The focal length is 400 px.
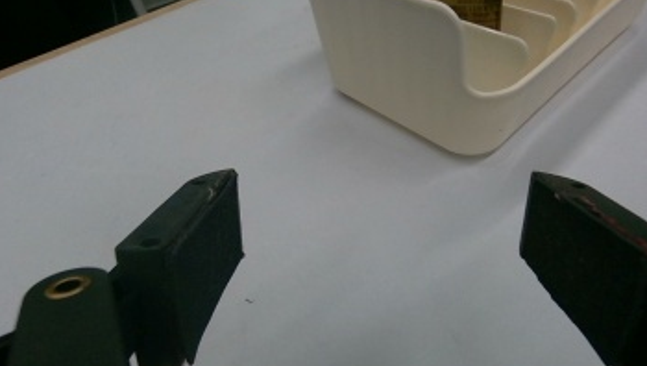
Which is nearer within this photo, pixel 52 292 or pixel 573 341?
pixel 52 292

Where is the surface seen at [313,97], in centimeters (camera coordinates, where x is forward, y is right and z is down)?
(28.7, -0.7, -6.2)

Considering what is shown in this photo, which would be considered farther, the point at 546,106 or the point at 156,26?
the point at 156,26

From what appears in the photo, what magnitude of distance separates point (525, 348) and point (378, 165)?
118mm

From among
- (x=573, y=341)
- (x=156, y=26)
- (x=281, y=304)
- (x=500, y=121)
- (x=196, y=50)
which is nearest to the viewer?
(x=573, y=341)

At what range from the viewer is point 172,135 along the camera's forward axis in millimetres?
281

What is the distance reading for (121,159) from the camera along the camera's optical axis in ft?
0.889

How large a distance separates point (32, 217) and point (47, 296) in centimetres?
22.5

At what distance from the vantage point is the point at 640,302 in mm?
64

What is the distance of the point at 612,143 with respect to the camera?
21.6 centimetres

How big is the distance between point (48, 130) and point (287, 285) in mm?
240

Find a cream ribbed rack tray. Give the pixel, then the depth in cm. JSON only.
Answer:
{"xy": [396, 61], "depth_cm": 21.0}

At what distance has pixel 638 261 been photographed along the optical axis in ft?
0.207

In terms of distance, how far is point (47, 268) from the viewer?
0.715 feet

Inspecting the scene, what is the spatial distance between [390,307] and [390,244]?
0.106 ft

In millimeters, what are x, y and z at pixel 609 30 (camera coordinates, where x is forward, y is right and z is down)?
(246, 185, -99)

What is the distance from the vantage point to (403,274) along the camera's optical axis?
0.183 meters

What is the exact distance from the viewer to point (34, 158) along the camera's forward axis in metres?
0.287
